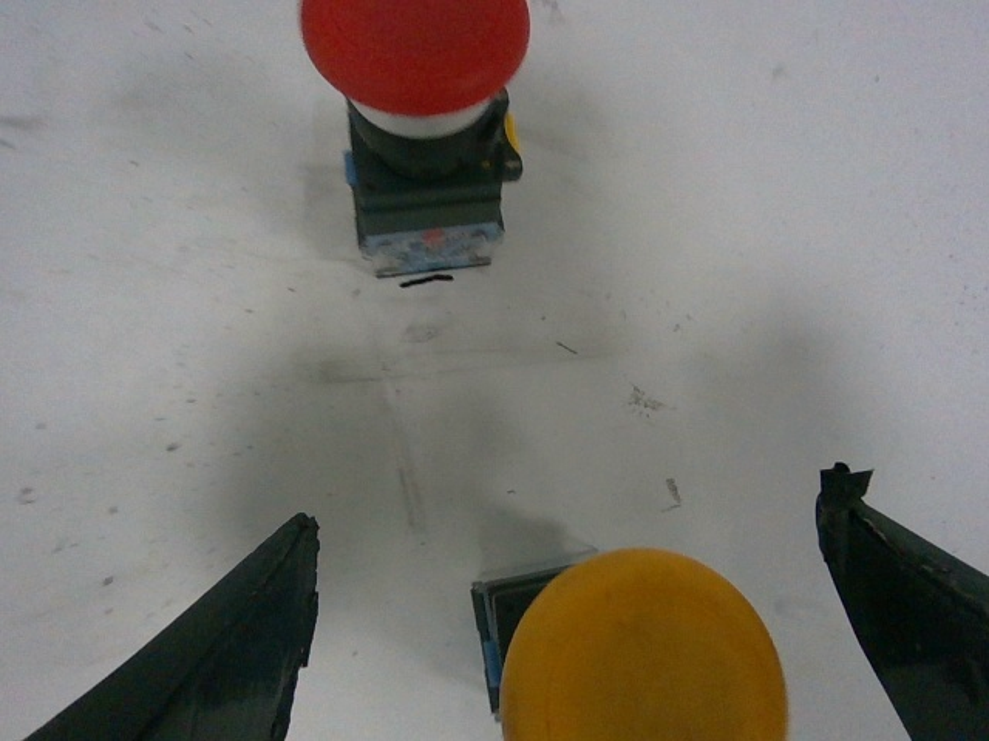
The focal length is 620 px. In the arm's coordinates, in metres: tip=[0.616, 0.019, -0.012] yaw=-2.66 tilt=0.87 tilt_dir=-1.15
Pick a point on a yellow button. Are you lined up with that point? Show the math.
Yellow button: pixel (642, 650)
Spot straight below the gripper: (508, 542)
Error right in the image ≈ 0.010 m
Error up in the image ≈ -0.019 m
Image right, in the arm's axes = (cos(yaw), sin(yaw)) = (cos(-2.66), sin(-2.66)) = (-0.886, -0.463)
Image up, in the arm's axes = (-sin(yaw), cos(yaw)) = (0.463, -0.886)
Move = error right * image right + error up * image up = 0.010 * (-0.886, -0.463) + (-0.019) * (0.463, -0.886) = (-0.018, 0.012) m
Target = tip + move = (0.616, 0.019) + (-0.018, 0.012) = (0.598, 0.031) m
Length of the move = sqrt((-0.018)^2 + 0.012^2) = 0.022 m
Lined up (within 0.02 m)? 0.022 >= 0.02, so no
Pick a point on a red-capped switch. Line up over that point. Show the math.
Red-capped switch: pixel (419, 108)
Spot straight below the gripper: (508, 542)
Error right in the image ≈ -0.023 m
Error up in the image ≈ 0.064 m
Image right, in the arm's axes = (cos(yaw), sin(yaw)) = (cos(-2.66), sin(-2.66)) = (-0.886, -0.463)
Image up, in the arm's axes = (-sin(yaw), cos(yaw)) = (0.463, -0.886)
Move = error right * image right + error up * image up = -0.023 * (-0.886, -0.463) + 0.064 * (0.463, -0.886) = (0.050, -0.046) m
Target = tip + move = (0.616, 0.019) + (0.050, -0.046) = (0.666, -0.027) m
Length of the move = sqrt(0.050^2 + (-0.046)^2) = 0.068 m
Lined up already (within 0.02 m)? 0.068 >= 0.02, so no
